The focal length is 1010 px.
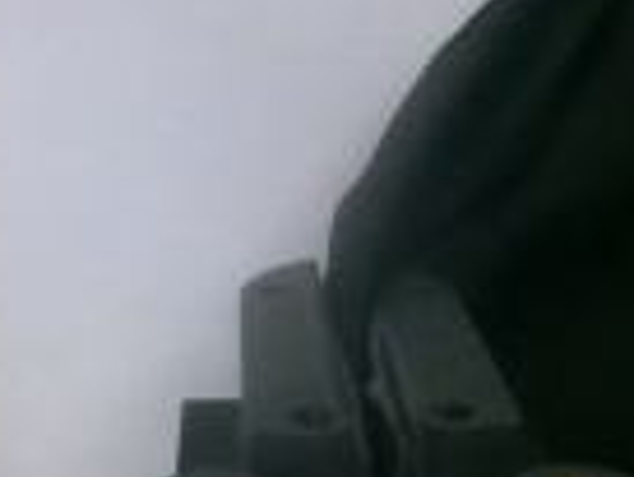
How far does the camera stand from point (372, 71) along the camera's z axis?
0.479 feet

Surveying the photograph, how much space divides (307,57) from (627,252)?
55 millimetres

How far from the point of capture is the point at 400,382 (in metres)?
0.08

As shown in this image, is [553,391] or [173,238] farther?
[173,238]

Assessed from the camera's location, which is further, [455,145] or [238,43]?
[238,43]

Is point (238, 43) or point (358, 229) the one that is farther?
point (238, 43)

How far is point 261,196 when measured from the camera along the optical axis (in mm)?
136

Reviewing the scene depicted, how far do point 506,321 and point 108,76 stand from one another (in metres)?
0.07

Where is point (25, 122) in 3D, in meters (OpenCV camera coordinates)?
(-0.042, -0.017, 0.143)

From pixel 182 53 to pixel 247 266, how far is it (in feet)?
0.12

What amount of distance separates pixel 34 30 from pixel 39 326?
5.0cm

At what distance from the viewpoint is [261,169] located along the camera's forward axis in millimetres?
138

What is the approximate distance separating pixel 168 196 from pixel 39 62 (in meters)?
0.03

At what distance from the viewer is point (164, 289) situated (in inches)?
5.07

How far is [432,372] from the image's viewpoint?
8.4 centimetres

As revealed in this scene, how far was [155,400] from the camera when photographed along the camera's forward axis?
0.397 ft

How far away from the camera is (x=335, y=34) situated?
0.15 meters

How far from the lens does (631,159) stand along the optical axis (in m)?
0.12

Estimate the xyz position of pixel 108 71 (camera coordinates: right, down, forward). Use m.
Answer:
(-0.031, -0.024, 0.147)

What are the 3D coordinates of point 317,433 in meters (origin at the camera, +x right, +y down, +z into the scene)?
(0.000, 0.015, 0.076)
